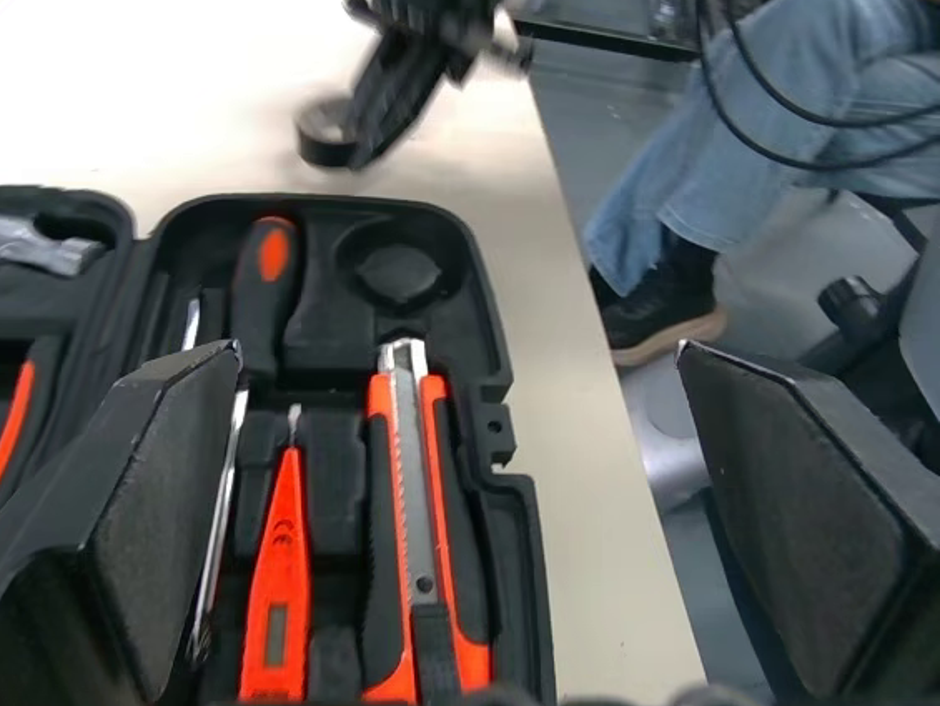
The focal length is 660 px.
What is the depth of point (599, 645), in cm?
20.8
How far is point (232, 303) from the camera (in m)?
0.263
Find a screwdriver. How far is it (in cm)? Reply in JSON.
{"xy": [425, 643], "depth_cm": 18.5}
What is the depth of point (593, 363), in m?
0.286
